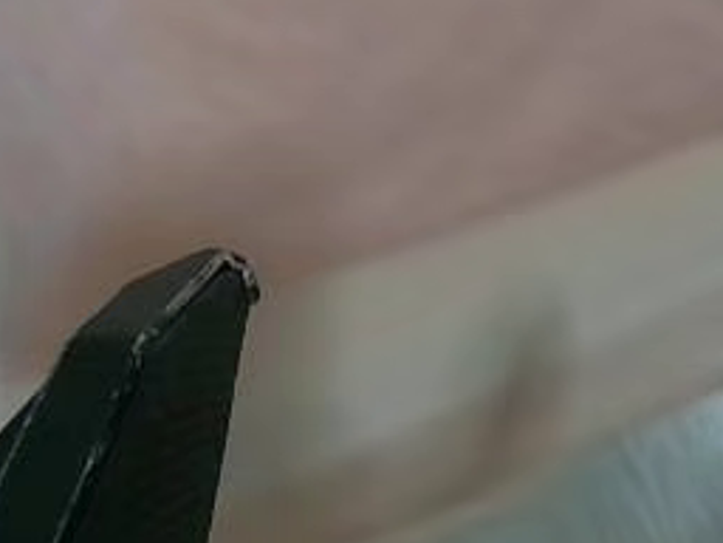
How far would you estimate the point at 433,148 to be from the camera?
216 millimetres

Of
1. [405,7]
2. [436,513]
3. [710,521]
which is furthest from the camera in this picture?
[710,521]

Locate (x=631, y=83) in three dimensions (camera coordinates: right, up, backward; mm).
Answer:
(50, 35, -208)

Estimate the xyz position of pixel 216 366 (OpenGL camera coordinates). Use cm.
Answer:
(-1.3, -0.8, -10.5)

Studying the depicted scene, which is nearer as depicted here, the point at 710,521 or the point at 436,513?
the point at 436,513

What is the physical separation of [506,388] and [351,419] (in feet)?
0.119

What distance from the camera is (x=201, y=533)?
10.2 cm

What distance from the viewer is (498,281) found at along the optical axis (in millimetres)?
257

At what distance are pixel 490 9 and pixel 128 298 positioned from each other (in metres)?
0.110

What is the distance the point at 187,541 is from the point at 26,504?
2.3cm

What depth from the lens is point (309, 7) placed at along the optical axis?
18.6 cm

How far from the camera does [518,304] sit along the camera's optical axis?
258 mm

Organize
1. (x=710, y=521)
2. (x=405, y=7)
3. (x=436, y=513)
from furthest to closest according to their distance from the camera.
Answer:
(x=710, y=521) > (x=436, y=513) > (x=405, y=7)

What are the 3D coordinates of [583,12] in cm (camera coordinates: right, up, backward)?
(3.8, 4.4, -19.1)

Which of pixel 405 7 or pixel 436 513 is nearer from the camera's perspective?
pixel 405 7

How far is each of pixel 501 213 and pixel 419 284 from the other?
0.026 m

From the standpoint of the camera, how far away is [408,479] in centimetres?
27.9

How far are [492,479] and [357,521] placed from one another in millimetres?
35

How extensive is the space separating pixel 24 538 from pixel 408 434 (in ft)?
0.655

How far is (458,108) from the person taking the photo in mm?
208

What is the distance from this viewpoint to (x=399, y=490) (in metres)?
0.281

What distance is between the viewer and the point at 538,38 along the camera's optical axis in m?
0.195
